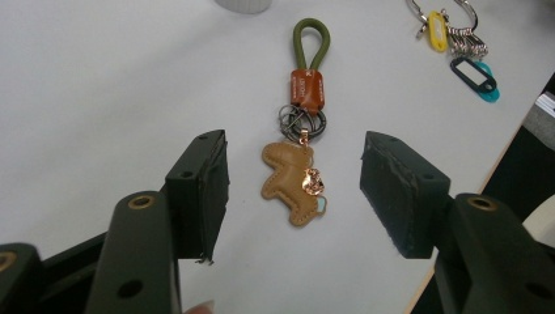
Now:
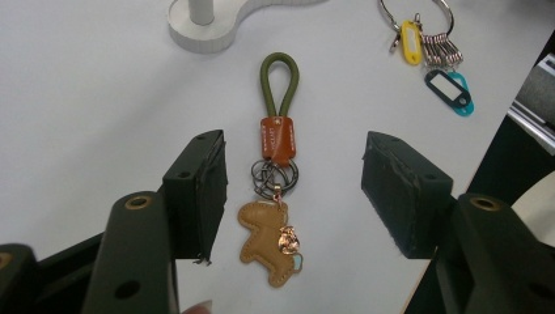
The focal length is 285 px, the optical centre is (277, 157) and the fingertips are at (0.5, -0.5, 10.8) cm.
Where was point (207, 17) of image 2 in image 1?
out of view
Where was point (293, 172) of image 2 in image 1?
[321, 120]
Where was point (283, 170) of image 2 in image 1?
[311, 117]
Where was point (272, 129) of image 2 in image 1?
[302, 79]
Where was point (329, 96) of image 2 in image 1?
[357, 64]
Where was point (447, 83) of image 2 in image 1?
[472, 69]
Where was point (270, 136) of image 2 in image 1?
[300, 85]
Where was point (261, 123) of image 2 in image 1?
[291, 75]
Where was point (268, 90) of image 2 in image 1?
[300, 47]
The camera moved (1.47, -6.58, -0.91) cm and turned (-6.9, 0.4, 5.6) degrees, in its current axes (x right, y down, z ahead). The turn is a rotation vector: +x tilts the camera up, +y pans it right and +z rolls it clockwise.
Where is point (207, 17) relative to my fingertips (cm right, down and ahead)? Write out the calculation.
Match in image 1: out of view, so can't triangulate
Estimated depth ≈ 23.6 cm
Right of the camera = (x - centre x) * depth / focal length = (207 - 277) * 23.6 / 285 = -5.8 cm
Down from the camera = (y - centre y) * depth / focal length = (17 - 157) * 23.6 / 285 = -11.6 cm
Offset = (right, down, depth) - fingertips = (-5.8, -11.6, 23.6) - (0.5, -0.5, 10.8) = (-6.3, -11.1, 12.8) cm
Between the fingers? no
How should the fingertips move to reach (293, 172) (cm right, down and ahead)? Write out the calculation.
Match in image 1: (321, 120)
Lens distortion: small
Corrected for the turn = (321, 120) rotated by (6.9, -0.4, -5.6) degrees = (314, 80)
Parallax in y = 80 - 172 = -92 px
Pixels from centre = 80 - 157 = -77 px
Depth = (focal length * move down - pixels from centre * move ahead) / parallax = (285 * (-6.58) - (-77) * (-0.91)) / (-92) = (-1875.3 - 70.07) / (-92) = -1945.37 / (-92) = 21.1 cm
Right of the camera = (x - centre x) * depth / focal length = (293 - 277) * 21.1 / 285 = 1.2 cm
Down from the camera = (y - centre y) * depth / focal length = (172 - 157) * 21.1 / 285 = 1.1 cm
Offset = (right, down, depth) - fingertips = (1.2, 1.1, 21.1) - (0.5, -0.5, 10.8) = (0.7, 1.6, 10.3) cm
Between the fingers? no
